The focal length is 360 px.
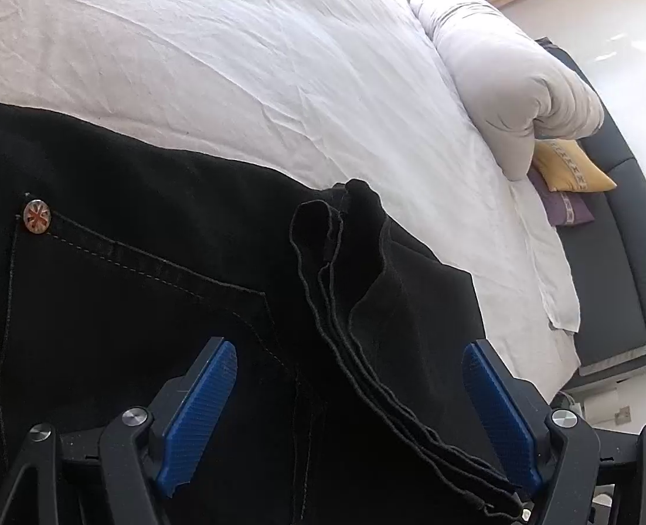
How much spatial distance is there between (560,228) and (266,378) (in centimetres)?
208.7

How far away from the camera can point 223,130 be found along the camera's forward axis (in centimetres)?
20.2

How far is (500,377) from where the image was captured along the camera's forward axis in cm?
8.7

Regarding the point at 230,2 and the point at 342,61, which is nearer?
the point at 230,2

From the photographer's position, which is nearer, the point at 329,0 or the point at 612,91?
the point at 329,0

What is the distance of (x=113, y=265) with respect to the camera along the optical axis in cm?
12.2

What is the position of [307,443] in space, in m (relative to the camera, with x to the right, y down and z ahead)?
(-0.009, 0.093, 0.168)

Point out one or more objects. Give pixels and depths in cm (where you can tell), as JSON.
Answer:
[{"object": "metal rivet", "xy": [37, 215]}, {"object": "back pocket", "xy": [154, 317], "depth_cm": 13.2}]

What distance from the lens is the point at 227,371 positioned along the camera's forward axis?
113mm

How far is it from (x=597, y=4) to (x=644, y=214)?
6.885 feet

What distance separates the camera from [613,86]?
5.851 ft

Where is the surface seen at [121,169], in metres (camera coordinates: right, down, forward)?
(-0.085, -0.038, 0.130)

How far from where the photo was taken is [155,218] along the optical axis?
139mm

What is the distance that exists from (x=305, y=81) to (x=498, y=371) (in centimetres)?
29.6

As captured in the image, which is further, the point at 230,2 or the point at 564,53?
the point at 564,53

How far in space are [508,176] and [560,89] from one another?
0.44 meters

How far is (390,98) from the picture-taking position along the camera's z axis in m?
0.49

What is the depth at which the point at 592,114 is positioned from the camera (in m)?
1.15
